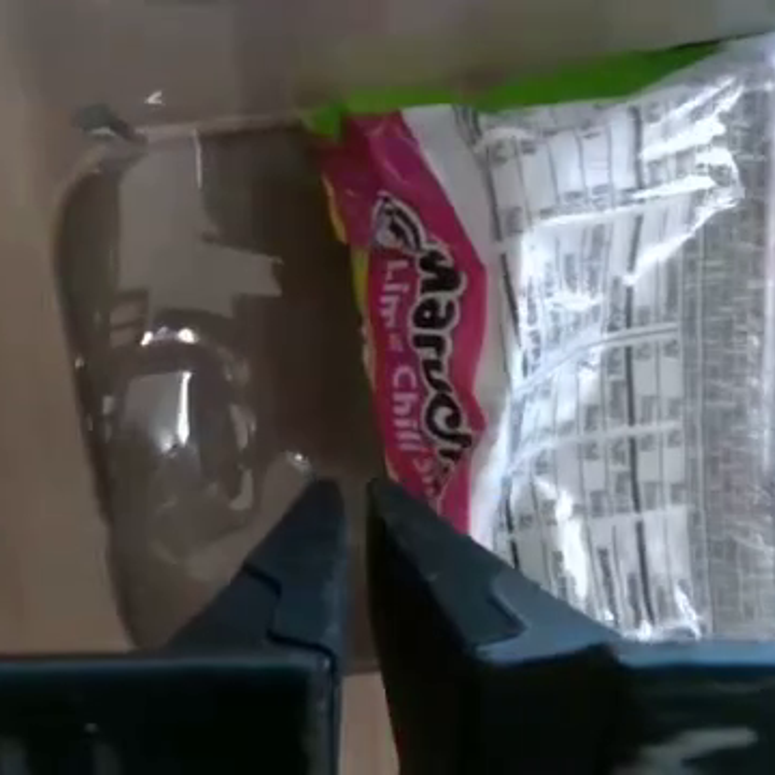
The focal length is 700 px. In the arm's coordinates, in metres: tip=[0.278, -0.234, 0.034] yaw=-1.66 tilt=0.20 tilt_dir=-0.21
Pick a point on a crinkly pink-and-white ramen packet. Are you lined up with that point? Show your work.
Crinkly pink-and-white ramen packet: at (627, 343)
Spot straight below the gripper: (337, 444)
Error right in the image ≈ 0.046 m
Error up in the image ≈ 0.025 m
Image right, in the arm's axes = (cos(yaw), sin(yaw)) = (cos(-1.66), sin(-1.66)) = (-0.089, -0.996)
Image up, in the arm's axes = (-sin(yaw), cos(yaw)) = (0.996, -0.089)
Move = error right · image right + error up · image up = 0.046 · (-0.089, -0.996) + 0.025 · (0.996, -0.089) = (0.021, -0.048) m
Target = tip + move = (0.278, -0.234) + (0.021, -0.048) = (0.299, -0.282) m
Length of the move = √(0.021² + (-0.048)²) = 0.052 m
Lined up (within 0.02 m)? 0.052 ≥ 0.02, so no
